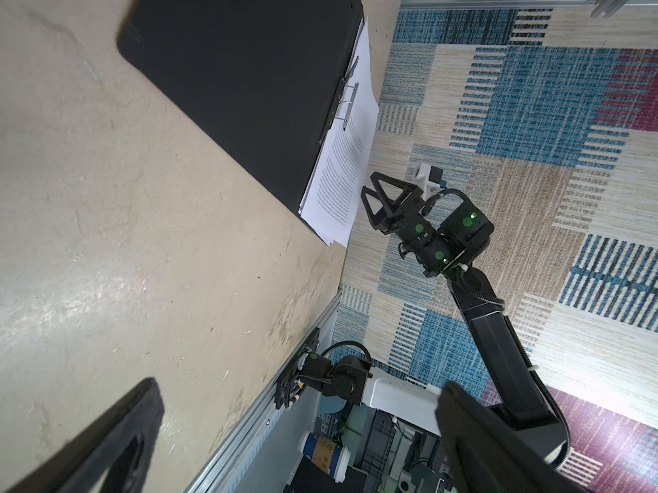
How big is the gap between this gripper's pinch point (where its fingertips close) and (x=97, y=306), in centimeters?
14.3

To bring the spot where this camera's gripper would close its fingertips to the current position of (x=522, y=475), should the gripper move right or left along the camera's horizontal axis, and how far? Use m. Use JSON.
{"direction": "right", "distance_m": 0.052}

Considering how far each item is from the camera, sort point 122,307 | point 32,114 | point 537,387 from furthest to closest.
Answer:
point 537,387 → point 122,307 → point 32,114

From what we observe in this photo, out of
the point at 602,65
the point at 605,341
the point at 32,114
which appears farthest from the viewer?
the point at 605,341

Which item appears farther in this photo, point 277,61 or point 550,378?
point 550,378

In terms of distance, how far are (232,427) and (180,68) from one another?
40.2cm

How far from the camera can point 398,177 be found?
76.4 centimetres

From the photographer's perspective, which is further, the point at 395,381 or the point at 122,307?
the point at 395,381

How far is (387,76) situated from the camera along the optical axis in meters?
0.722

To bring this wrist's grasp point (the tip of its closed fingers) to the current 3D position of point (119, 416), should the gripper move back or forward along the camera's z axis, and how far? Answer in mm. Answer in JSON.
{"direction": "back", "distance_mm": 22}

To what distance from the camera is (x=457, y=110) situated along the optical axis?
0.689 metres

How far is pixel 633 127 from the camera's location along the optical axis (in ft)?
1.955

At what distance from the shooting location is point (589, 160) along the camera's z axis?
628mm

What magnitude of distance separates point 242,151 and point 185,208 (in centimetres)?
7.4

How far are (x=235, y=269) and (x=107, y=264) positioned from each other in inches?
5.27

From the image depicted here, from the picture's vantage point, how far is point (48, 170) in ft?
0.380

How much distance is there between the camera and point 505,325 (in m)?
0.476

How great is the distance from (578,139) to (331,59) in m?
0.590

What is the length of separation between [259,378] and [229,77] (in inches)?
14.92

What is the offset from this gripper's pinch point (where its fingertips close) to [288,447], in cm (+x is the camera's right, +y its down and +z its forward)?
(-9.8, 43.1, 61.4)

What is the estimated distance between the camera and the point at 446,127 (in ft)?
2.308

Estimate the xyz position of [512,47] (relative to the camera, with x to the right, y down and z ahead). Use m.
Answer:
(0.401, -0.410, 0.632)

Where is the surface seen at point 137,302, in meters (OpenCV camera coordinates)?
(-0.132, 0.036, 0.180)

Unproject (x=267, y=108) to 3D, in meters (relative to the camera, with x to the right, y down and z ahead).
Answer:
(-0.060, -0.124, 0.257)

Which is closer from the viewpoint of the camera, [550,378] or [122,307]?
[122,307]

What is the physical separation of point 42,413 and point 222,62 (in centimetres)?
23.2

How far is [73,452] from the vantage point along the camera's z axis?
6.2 centimetres
